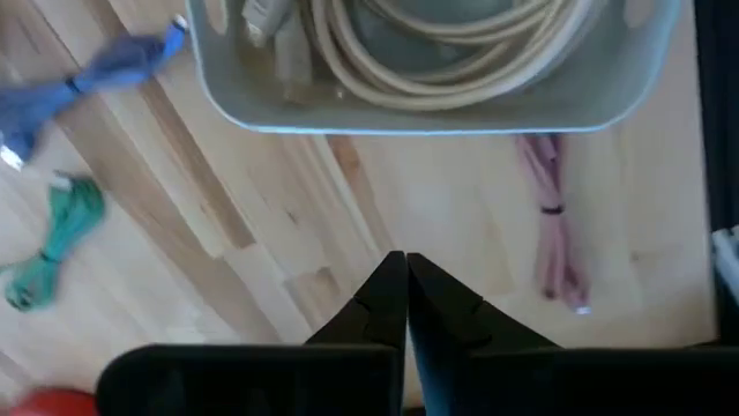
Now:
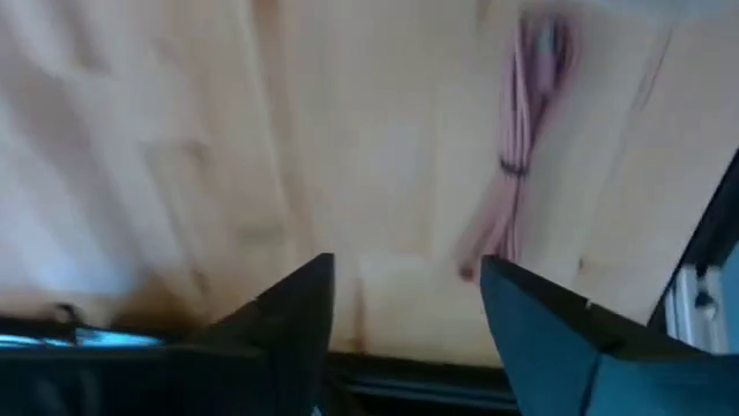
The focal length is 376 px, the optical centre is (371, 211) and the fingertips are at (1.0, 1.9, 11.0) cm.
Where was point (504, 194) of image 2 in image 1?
[553, 229]
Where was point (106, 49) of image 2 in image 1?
[251, 226]
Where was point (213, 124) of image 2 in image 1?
[332, 251]
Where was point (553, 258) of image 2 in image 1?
[611, 258]
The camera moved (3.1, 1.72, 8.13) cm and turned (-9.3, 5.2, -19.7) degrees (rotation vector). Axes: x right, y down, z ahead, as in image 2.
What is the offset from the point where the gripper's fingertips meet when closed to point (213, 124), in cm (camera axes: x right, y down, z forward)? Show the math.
Same point in image 1: (332, 251)
Lens distortion: small
With the camera's turn undone = (332, 251) rotated by (9.3, -5.2, 19.7) degrees = (297, 170)
Parallax in x = 297 - 213 = 84 px
Pixels from centre = 297 - 371 = -74 px
Depth = (focal length × move right - pixels from centre × move ahead) / parallax = (376 × 3.1 - (-74) × 8.13) / 84 = (1165.6 - (-601.62)) / 84 = 1767.22 / 84 = 21.0 cm
Right of the camera = (x - centre x) × depth / focal length = (213 - 371) × 21.0 / 376 = -8.8 cm
Down from the camera = (y - centre y) × depth / focal length = (124 - 211) × 21.0 / 376 = -4.9 cm
From the fingertips = (right, down, depth) - fingertips = (-8.8, -4.9, 21.0) - (1.0, 1.9, 11.0) = (-9.8, -6.8, 10.0) cm
Between the fingers? no
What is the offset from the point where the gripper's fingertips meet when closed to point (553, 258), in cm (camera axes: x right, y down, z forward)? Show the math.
Same point in image 1: (611, 258)
Lens distortion: small, but the point shifts too little to triangulate reliably
Depth by eye ≈ 22.8 cm
Right of the camera = (x - centre x) × depth / focal length = (553 - 371) × 22.8 / 376 = 11.0 cm
Down from the camera = (y - centre y) × depth / focal length = (258 - 211) × 22.8 / 376 = 2.9 cm
From the fingertips = (right, down, depth) - fingertips = (11.0, 2.9, 22.8) - (1.0, 1.9, 11.0) = (10.0, 1.0, 11.8) cm
Between the fingers? no
